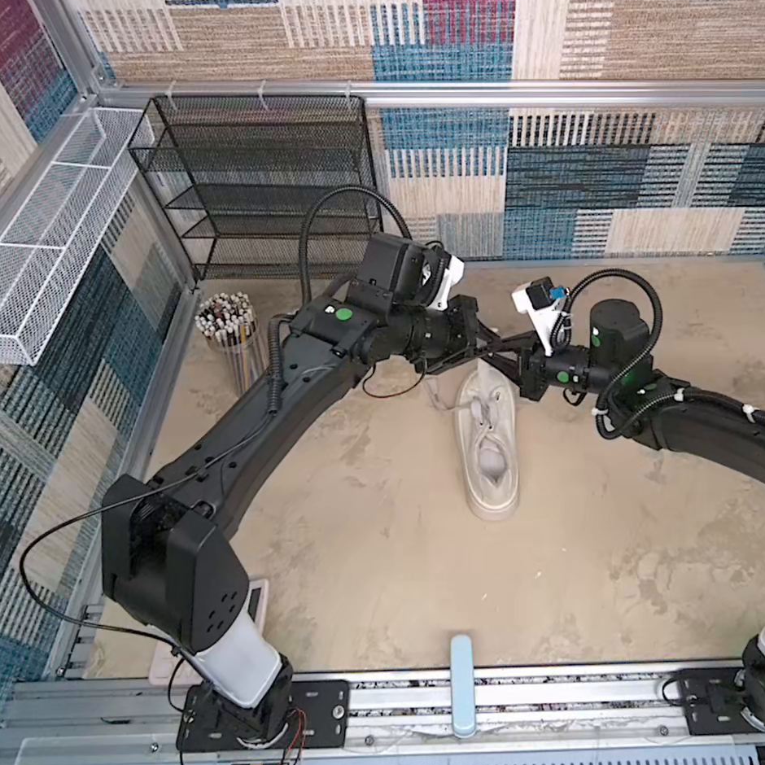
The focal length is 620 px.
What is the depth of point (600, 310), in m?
0.727
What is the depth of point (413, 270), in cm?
63.6
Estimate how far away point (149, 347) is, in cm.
111.9
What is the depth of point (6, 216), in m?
0.748
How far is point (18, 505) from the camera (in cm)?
79.1
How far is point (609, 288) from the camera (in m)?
0.738
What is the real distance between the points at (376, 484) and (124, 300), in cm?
53.6
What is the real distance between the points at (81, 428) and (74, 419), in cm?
1.7
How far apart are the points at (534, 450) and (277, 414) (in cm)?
53.9
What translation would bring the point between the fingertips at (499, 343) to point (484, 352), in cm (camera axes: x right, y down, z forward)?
-2.0, 1.0, -4.2
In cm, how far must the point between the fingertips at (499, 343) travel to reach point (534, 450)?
25.6
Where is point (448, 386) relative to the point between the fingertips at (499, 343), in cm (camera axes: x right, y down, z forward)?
-7.1, 8.0, 25.7
